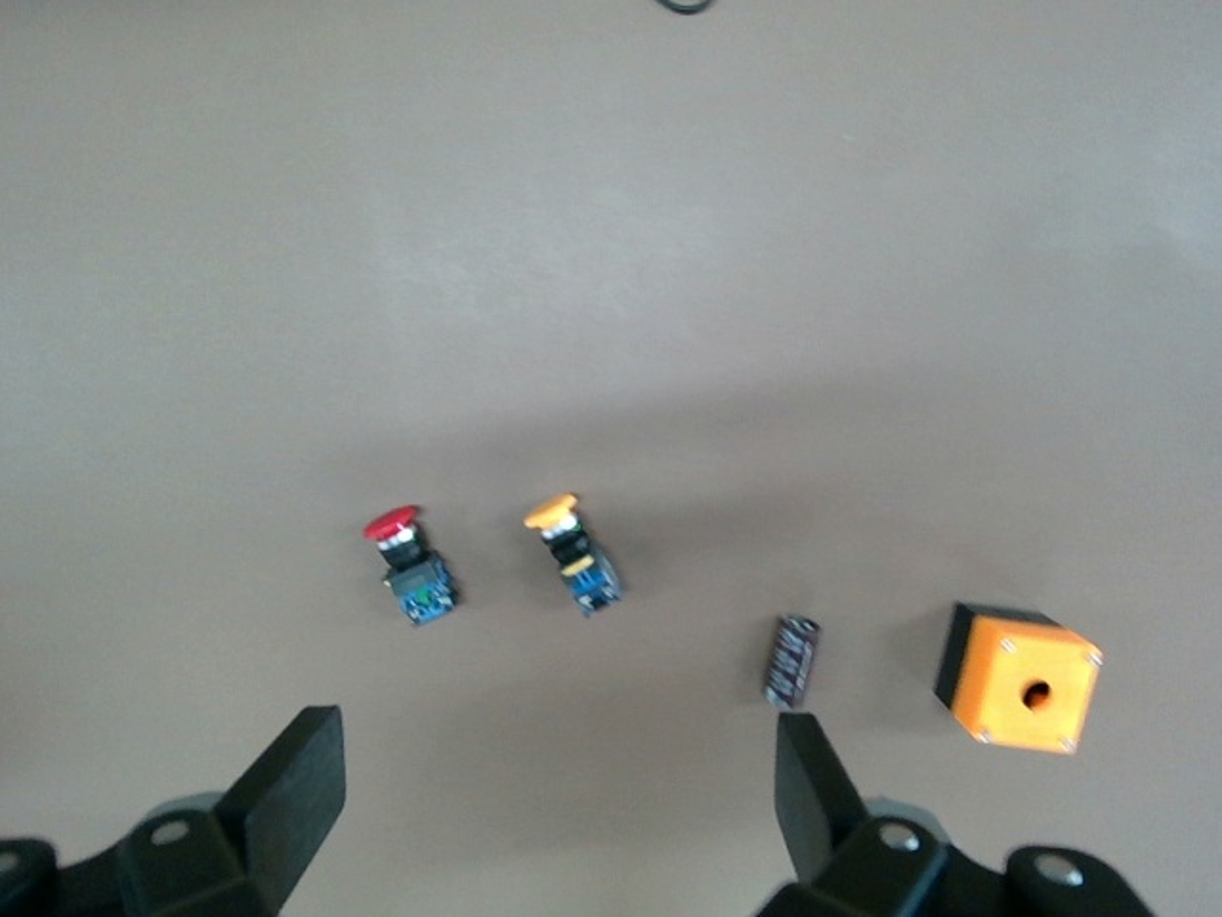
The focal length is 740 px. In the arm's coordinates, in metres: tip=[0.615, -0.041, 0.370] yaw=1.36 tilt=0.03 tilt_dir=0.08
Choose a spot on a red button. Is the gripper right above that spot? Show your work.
Red button: at (396, 520)
Spot straight below the gripper: (591, 472)
Gap right in the picture: about -0.135 m
Gap up in the picture: about -0.029 m
Picture right, in the arm's axes = (cos(yaw), sin(yaw)) = (cos(1.36), sin(1.36)) = (0.209, 0.978)
Picture up, in the arm's axes = (-sin(yaw), cos(yaw)) = (-0.978, 0.209)
Move = gap right * picture right + gap up * picture up = -0.135 * (0.209, 0.978) + (-0.029) * (-0.978, 0.209) = (0.000, -0.138) m
New position = tip + move = (0.615, -0.041) + (0.000, -0.138) = (0.615, -0.179) m
Distance to move = sqrt(0.000^2 + (-0.138)^2) = 0.138 m
Lined up (within 0.02 m)? 0.138 >= 0.02, so no
